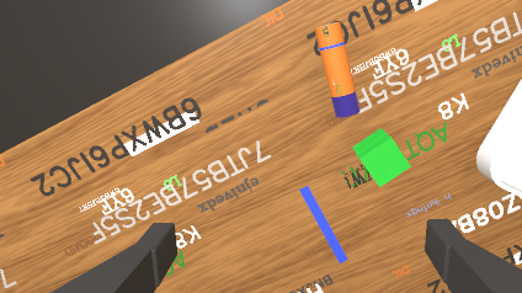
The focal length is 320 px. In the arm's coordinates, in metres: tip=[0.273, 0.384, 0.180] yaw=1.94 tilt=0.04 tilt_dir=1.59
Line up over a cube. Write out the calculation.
Cube: at (381, 156)
Where the gripper would land: (294, 140)
Error right in the image ~ 0.060 m
Error up in the image ~ -0.006 m
Image right, in the arm's axes = (cos(yaw), sin(yaw)) = (cos(1.94), sin(1.94)) = (-0.361, 0.933)
Image up, in the arm's axes = (-sin(yaw), cos(yaw)) = (-0.933, -0.361)
Move = error right * image right + error up * image up = 0.060 * (-0.361, 0.933) + (-0.006) * (-0.933, -0.361) = (-0.016, 0.058) m
New position = tip + move = (0.273, 0.384) + (-0.016, 0.058) = (0.257, 0.442) m
Length of the move = sqrt((-0.016)**2 + 0.058**2) = 0.060 m
Lined up before moving (within 0.02 m)? 0.060 >= 0.02, so no
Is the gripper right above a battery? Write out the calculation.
Battery: at (337, 69)
Where the gripper would land: (294, 140)
Error right in the image ~ 0.030 m
Error up in the image ~ 0.056 m
Image right, in the arm's axes = (cos(yaw), sin(yaw)) = (cos(1.94), sin(1.94)) = (-0.361, 0.933)
Image up, in the arm's axes = (-sin(yaw), cos(yaw)) = (-0.933, -0.361)
Move = error right * image right + error up * image up = 0.030 * (-0.361, 0.933) + 0.056 * (-0.933, -0.361) = (-0.063, 0.008) m
New position = tip + move = (0.273, 0.384) + (-0.063, 0.008) = (0.210, 0.392) m
Length of the move = sqrt((-0.063)**2 + 0.008**2) = 0.064 m
Lined up (within 0.02 m)? 0.064 >= 0.02, so no
